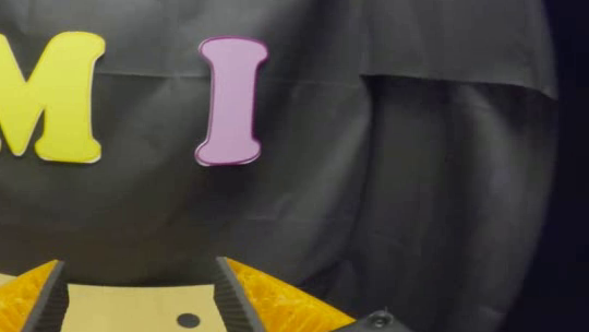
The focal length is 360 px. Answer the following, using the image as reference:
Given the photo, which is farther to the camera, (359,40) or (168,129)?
(359,40)

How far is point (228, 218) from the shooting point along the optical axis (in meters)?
0.87

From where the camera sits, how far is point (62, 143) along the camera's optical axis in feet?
2.13

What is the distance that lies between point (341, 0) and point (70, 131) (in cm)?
80.9

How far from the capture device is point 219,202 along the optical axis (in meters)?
0.85

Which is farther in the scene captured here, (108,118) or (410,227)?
(410,227)

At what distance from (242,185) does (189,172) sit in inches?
5.62

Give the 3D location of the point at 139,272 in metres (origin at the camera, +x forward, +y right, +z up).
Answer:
(0.812, -0.370, -0.314)

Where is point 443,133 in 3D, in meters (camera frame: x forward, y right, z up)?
(0.889, 0.406, 0.083)

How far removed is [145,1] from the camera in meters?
0.66

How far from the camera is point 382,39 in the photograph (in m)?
0.95

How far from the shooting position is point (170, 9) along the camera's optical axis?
69.2 centimetres

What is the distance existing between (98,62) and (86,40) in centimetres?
6.3

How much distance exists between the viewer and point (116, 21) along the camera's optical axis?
2.111 ft

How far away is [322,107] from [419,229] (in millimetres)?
457

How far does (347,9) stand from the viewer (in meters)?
0.92

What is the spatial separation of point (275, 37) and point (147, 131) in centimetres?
38.9

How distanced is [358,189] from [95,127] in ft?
2.40

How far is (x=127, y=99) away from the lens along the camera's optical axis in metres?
0.69

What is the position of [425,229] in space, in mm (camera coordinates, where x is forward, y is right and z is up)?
(925, 377, -189)

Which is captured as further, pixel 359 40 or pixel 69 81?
pixel 359 40
